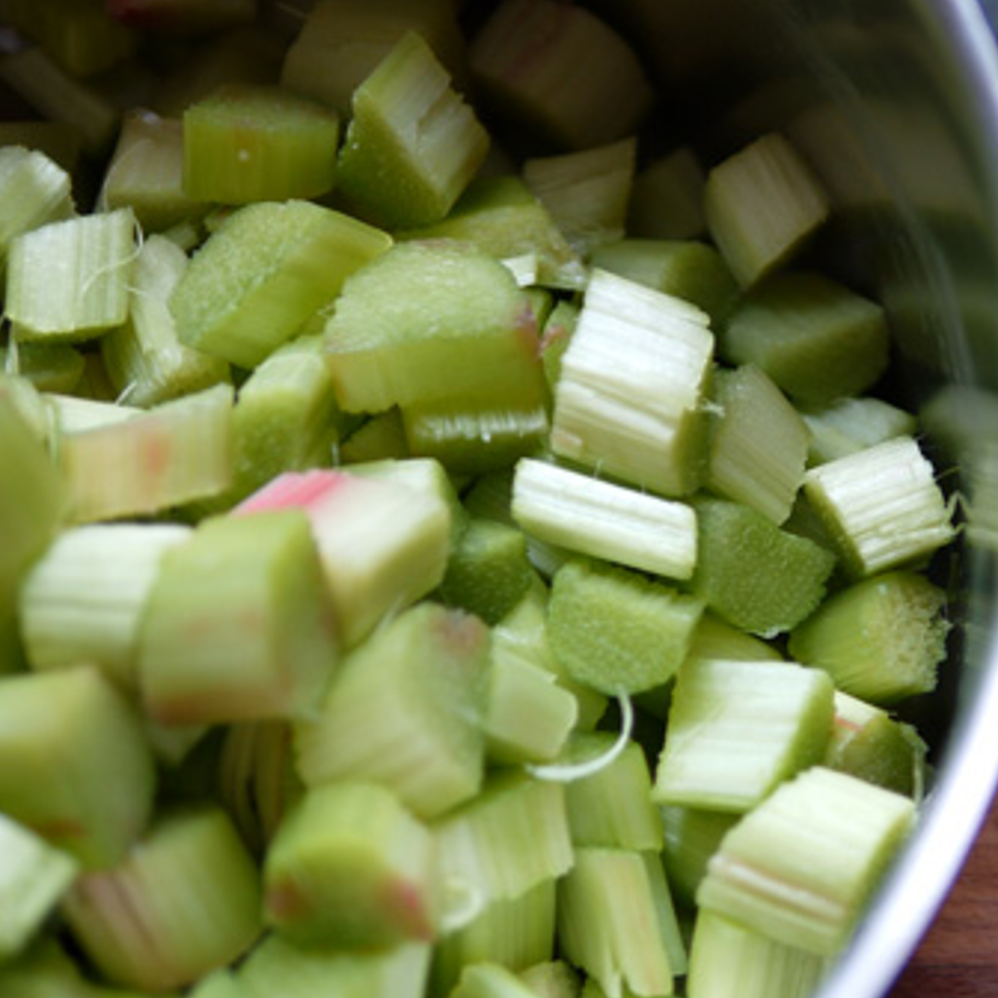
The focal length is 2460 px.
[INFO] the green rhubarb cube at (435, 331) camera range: 27.6 centimetres
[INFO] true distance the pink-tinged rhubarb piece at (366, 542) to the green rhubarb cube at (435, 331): 3.0 centimetres
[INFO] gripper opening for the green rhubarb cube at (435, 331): 2.4 centimetres
